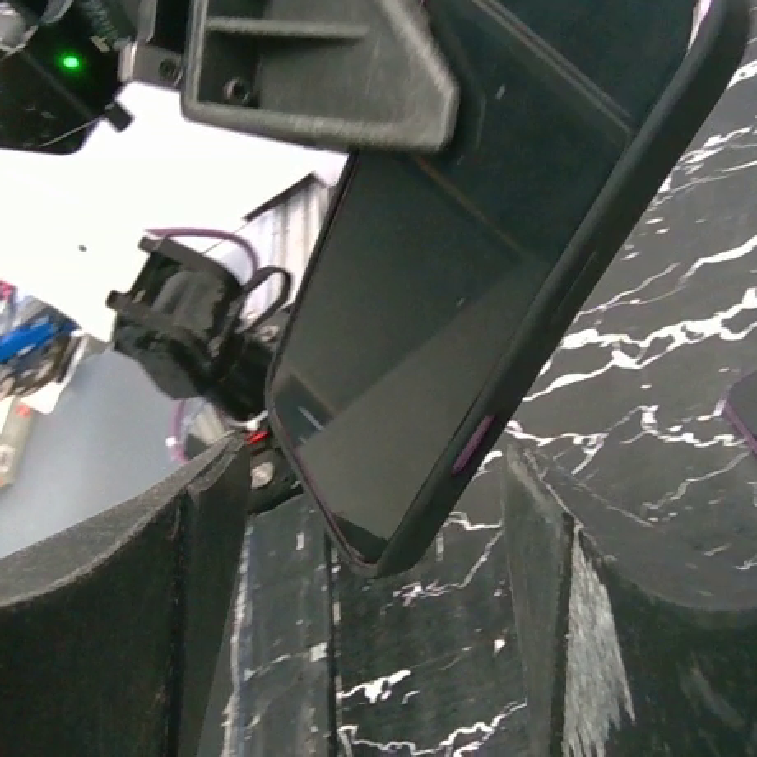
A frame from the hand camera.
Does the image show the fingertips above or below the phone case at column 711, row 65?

The fingertips appear below the phone case at column 711, row 65 in the image.

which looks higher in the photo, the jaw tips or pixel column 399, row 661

The jaw tips are higher in the photo.

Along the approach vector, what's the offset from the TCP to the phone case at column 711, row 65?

Approximately 0.024 m.

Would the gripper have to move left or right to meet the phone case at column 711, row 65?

The phone case at column 711, row 65? right.

